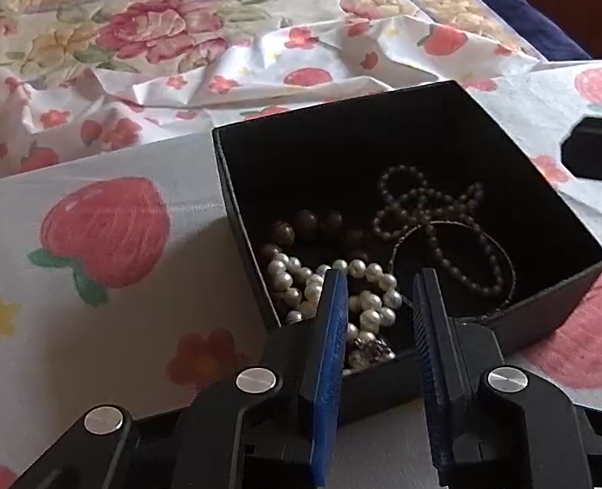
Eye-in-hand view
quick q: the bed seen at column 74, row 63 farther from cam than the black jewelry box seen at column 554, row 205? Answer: Yep.
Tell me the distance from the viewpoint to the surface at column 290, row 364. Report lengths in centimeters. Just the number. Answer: 8.5
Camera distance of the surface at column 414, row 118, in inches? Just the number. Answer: 9.6
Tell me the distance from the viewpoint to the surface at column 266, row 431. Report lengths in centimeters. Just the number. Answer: 7.1
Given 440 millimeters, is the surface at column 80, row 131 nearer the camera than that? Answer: Nope.
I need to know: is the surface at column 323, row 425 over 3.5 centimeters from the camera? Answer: Yep.
